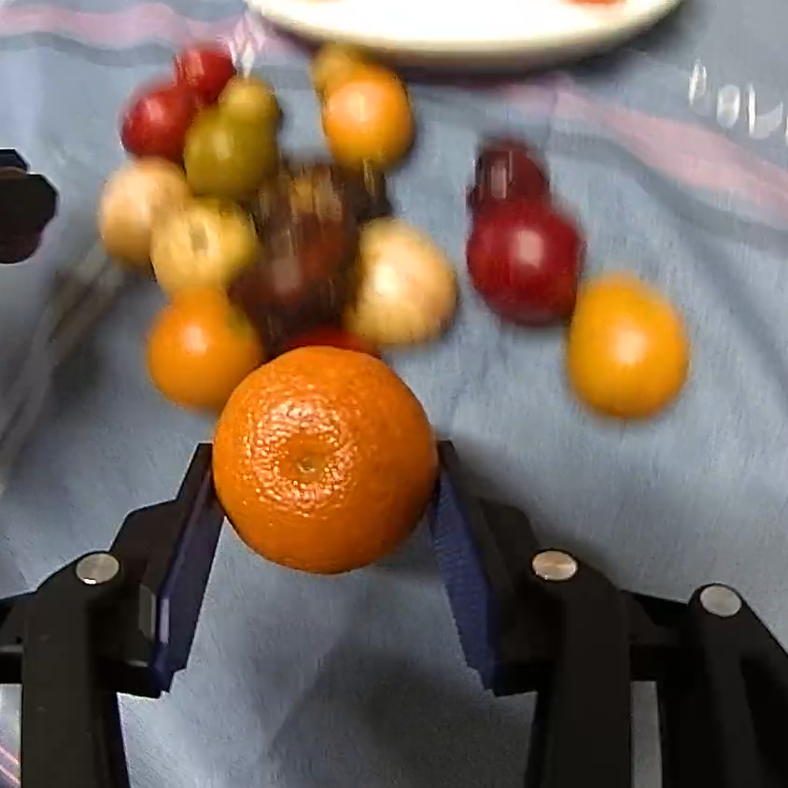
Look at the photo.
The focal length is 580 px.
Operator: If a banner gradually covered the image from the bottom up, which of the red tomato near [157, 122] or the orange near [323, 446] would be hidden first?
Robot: The orange.
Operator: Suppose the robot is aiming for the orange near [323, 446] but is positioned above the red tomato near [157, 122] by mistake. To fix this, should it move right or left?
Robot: Right.
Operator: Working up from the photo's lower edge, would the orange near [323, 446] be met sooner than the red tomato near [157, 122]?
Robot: Yes.
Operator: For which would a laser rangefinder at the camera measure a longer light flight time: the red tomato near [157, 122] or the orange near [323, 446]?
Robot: The red tomato.
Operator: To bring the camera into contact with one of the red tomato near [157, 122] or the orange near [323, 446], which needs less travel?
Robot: The orange.
